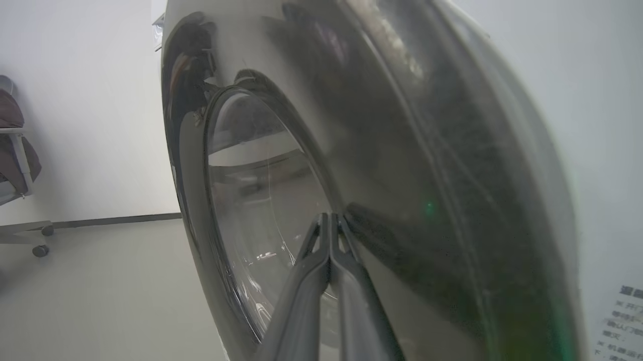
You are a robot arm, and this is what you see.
**Estimate depth: pixel (59, 37).**
118.1cm.

**If I'm looking through this camera, how far away is pixel (597, 183)?**
10.0cm.

**Is pixel (118, 165) more in the foreground than pixel (593, 219)?**
No.

**Give the depth of pixel (156, 338) relative to the camera.**
64.8cm.

**Pixel (207, 338): more than 38cm from the lens or not?**
Yes.

**I want to know how far pixel (87, 345) is from the camera.**
62.2cm.

